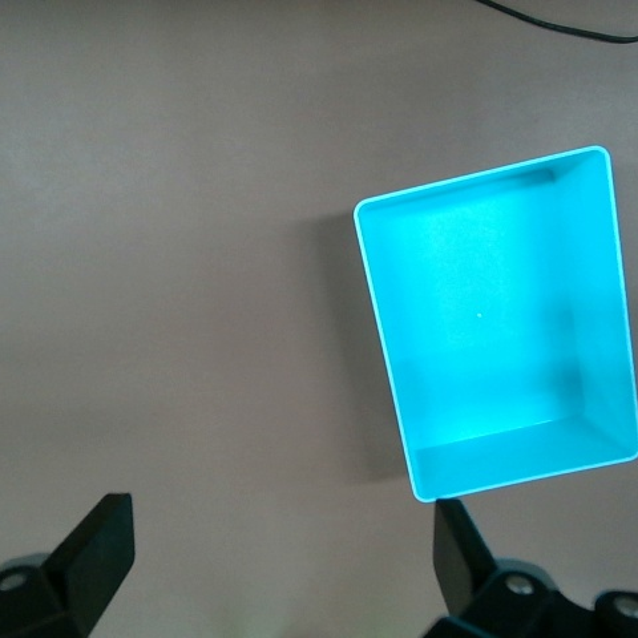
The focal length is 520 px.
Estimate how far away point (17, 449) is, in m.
0.645
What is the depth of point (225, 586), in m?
0.680
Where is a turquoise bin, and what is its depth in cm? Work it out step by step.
Location: (495, 271)
Edges: (384, 352), (625, 300)
Size in pixels = sqrt((625 - 384)**2 + (352 - 300)**2) = 247 px
Actual size ~ 25.5 cm
Depth = focal length * actual size / size in pixels = 520 * 25.5 / 247 = 53.7 cm
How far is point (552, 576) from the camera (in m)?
0.665
